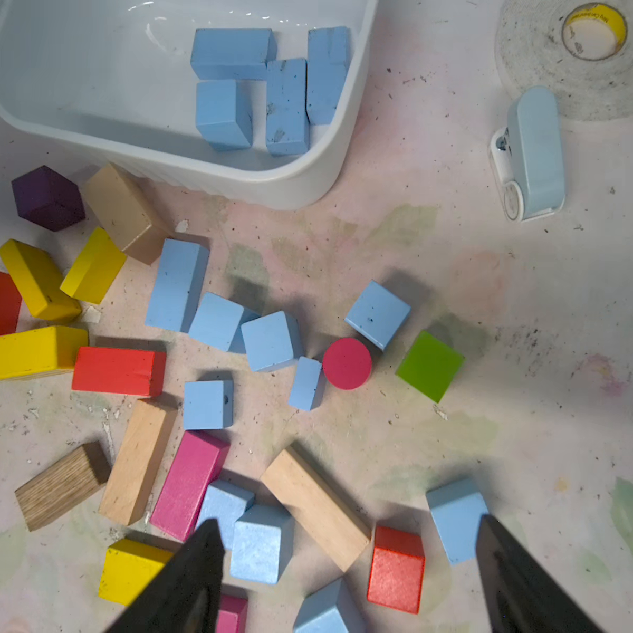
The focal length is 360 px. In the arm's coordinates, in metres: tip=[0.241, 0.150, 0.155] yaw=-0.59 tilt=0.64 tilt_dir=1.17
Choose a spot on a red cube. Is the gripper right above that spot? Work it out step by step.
Red cube: pixel (400, 559)
Spot straight below the gripper: (371, 447)
Offset right in the image ≈ 0.017 m
Offset up in the image ≈ -0.052 m
Image right, in the arm's axes = (cos(yaw), sin(yaw)) = (cos(-0.59), sin(-0.59)) = (0.831, -0.556)
Image up, in the arm's axes = (-sin(yaw), cos(yaw)) = (0.556, 0.831)
Move = offset right × image right + offset up × image up = 0.017 × (0.831, -0.556) + (-0.052) × (0.556, 0.831) = (-0.015, -0.053) m
Target = tip + move = (0.241, 0.150) + (-0.015, -0.053) = (0.226, 0.097) m
Length of the move = √((-0.015)² + (-0.053)²) = 0.055 m
Lined up (within 0.02 m)? 0.055 ≥ 0.02, so no
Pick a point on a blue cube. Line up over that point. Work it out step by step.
Blue cube: pixel (456, 502)
Spot straight below the gripper: (371, 447)
Offset right in the image ≈ 0.049 m
Offset up in the image ≈ -0.023 m
Image right, in the arm's axes = (cos(yaw), sin(yaw)) = (cos(-0.59), sin(-0.59)) = (0.831, -0.556)
Image up, in the arm's axes = (-sin(yaw), cos(yaw)) = (0.556, 0.831)
Move = offset right × image right + offset up × image up = 0.049 × (0.831, -0.556) + (-0.023) × (0.556, 0.831) = (0.028, -0.046) m
Target = tip + move = (0.241, 0.150) + (0.028, -0.046) = (0.269, 0.104) m
Length of the move = √(0.028² + (-0.046)²) = 0.054 m
Lined up before moving (within 0.02 m)? 0.054 ≥ 0.02, so no
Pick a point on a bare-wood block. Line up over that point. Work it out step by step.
Bare-wood block: pixel (66, 484)
Spot straight below the gripper: (371, 447)
Offset right in the image ≈ -0.211 m
Offset up in the image ≈ -0.028 m
Image right, in the arm's axes = (cos(yaw), sin(yaw)) = (cos(-0.59), sin(-0.59)) = (0.831, -0.556)
Image up, in the arm's axes = (-sin(yaw), cos(yaw)) = (0.556, 0.831)
Move = offset right × image right + offset up × image up = -0.211 × (0.831, -0.556) + (-0.028) × (0.556, 0.831) = (-0.191, 0.094) m
Target = tip + move = (0.241, 0.150) + (-0.191, 0.094) = (0.050, 0.244) m
Length of the move = √((-0.191)² + 0.094²) = 0.213 m
Lined up before moving (within 0.02 m)? 0.213 ≥ 0.02, so no
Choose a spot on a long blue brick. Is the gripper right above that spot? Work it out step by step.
Long blue brick: pixel (185, 256)
Spot straight below the gripper: (371, 447)
Offset right in the image ≈ -0.132 m
Offset up in the image ≈ 0.122 m
Image right, in the arm's axes = (cos(yaw), sin(yaw)) = (cos(-0.59), sin(-0.59)) = (0.831, -0.556)
Image up, in the arm's axes = (-sin(yaw), cos(yaw)) = (0.556, 0.831)
Move = offset right × image right + offset up × image up = -0.132 × (0.831, -0.556) + 0.122 × (0.556, 0.831) = (-0.042, 0.175) m
Target = tip + move = (0.241, 0.150) + (-0.042, 0.175) = (0.199, 0.325) m
Length of the move = √((-0.042)² + 0.175²) = 0.180 m
Lined up (within 0.02 m)? 0.180 ≥ 0.02, so no
